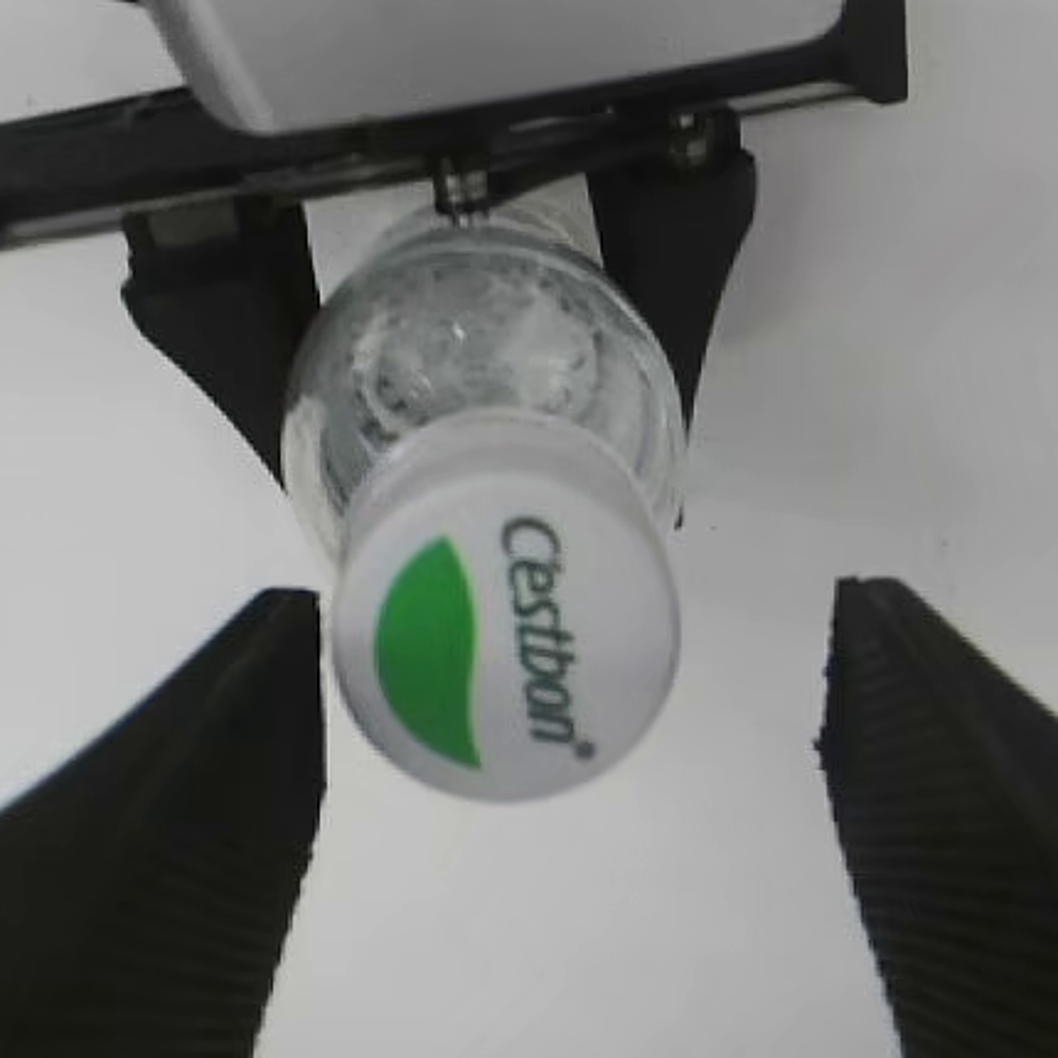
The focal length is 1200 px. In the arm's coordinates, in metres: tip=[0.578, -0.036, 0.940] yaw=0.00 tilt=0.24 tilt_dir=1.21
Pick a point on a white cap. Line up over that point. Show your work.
White cap: at (503, 633)
Going straight down, the gripper lands at: (582, 675)
Error right in the image ≈ -0.008 m
Error up in the image ≈ 0.010 m
Image right, in the arm's axes = (cos(yaw), sin(yaw)) = (cos(0.00), sin(0.00)) = (1.000, 0.000)
Image up, in the arm's axes = (-sin(yaw), cos(yaw)) = (0.000, 1.000)
Move = error right × image right + error up × image up = -0.008 × (1.000, 0.000) + 0.010 × (0.000, 1.000) = (-0.008, 0.010) m
Goal = tip + move = (0.578, -0.036) + (-0.008, 0.010) = (0.570, -0.026) m
Length of the move = √((-0.008)² + 0.010²) = 0.013 m
Lined up before moving (within 0.02 m)? 0.013 < 0.02, so yes
